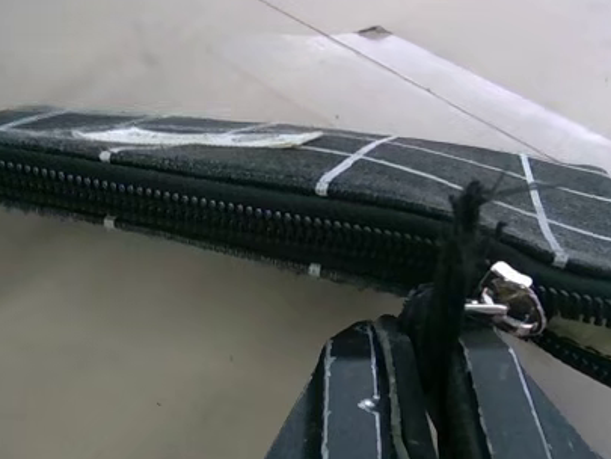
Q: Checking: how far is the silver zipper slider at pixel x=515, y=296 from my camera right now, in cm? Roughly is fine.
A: 9 centimeters
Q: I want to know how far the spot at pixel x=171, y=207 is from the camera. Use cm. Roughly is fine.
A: 12 centimeters
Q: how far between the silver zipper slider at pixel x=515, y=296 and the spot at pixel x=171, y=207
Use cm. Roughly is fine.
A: 7 centimeters
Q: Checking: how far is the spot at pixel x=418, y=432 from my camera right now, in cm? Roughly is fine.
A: 6 centimeters
